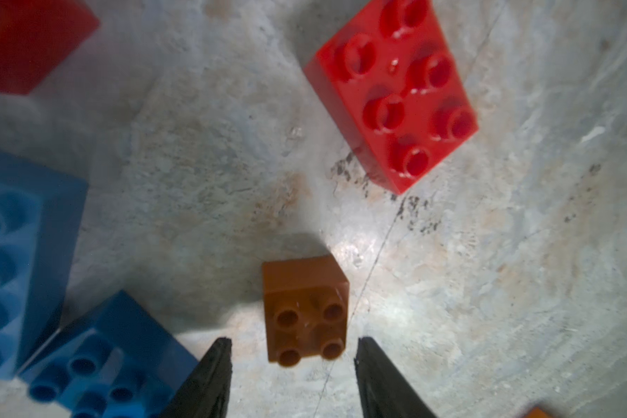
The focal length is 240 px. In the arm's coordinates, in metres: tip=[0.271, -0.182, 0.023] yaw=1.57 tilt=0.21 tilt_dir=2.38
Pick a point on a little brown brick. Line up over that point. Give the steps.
Little brown brick: pixel (305, 310)
Spot straight below the gripper: (293, 345)
Gap right in the picture ~ 0.004 m
Gap up in the picture ~ 0.020 m
Picture right, in the arm's axes = (cos(yaw), sin(yaw)) = (cos(1.57), sin(1.57)) = (0.001, 1.000)
Picture up, in the arm's axes = (-sin(yaw), cos(yaw)) = (-1.000, 0.001)
Move = gap right * picture right + gap up * picture up = 0.004 * (0.001, 1.000) + 0.020 * (-1.000, 0.001) = (-0.020, 0.004) m
Target = tip + move = (0.271, -0.182) + (-0.020, 0.004) = (0.251, -0.178) m
Length of the move = sqrt((-0.020)**2 + 0.004**2) = 0.02040 m
Lined up to begin with (within 0.02 m)? 0.02040 >= 0.02, so no
